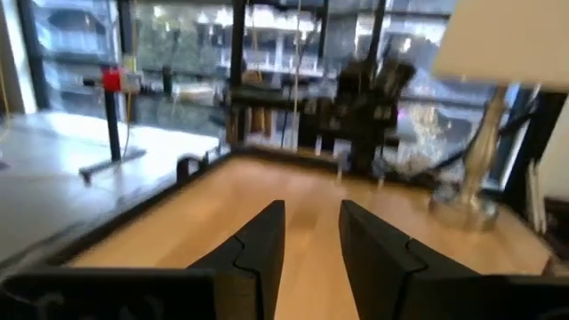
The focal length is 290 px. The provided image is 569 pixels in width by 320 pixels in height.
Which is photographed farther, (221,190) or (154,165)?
(154,165)

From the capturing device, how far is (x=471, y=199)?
0.593 m

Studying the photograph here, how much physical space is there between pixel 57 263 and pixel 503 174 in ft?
3.017

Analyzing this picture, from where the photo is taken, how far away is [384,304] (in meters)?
0.068

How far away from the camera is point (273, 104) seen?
1.118 m

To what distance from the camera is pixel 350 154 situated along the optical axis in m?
0.782

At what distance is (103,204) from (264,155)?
1.789 meters

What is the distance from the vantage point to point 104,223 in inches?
17.44

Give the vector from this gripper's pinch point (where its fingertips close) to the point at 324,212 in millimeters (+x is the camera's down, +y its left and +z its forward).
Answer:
(83, -67, 477)

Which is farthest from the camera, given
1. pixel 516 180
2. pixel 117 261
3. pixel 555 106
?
pixel 516 180

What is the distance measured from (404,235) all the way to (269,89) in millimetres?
1147

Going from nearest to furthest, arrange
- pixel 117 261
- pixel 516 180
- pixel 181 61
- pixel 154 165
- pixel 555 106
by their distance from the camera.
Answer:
pixel 117 261 < pixel 555 106 < pixel 516 180 < pixel 154 165 < pixel 181 61

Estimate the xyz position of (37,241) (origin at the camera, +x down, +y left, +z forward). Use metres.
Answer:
(0.451, 1.425, 1.627)

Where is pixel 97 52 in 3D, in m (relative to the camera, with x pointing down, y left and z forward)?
(-1.387, 2.395, 3.597)

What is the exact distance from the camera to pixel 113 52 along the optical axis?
3551 millimetres

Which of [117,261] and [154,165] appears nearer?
[117,261]

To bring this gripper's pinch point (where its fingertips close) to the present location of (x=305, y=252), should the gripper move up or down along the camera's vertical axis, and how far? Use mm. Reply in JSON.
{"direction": "down", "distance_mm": 124}

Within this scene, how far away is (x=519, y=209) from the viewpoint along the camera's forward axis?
2.178 feet

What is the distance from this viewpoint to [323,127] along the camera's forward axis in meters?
0.551

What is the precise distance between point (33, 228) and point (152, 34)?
97.68 inches

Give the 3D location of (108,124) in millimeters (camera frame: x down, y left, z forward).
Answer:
(-364, 1678, 2691)

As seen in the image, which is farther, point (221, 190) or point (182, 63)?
point (182, 63)

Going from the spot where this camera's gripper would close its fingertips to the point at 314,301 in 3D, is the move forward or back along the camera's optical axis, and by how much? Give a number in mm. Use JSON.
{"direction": "forward", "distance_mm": 252}

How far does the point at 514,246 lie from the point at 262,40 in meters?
2.951

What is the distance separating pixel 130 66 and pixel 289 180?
2.442 metres

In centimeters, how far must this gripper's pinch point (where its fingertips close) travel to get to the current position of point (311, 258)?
36.0

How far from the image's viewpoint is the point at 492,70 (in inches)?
17.48
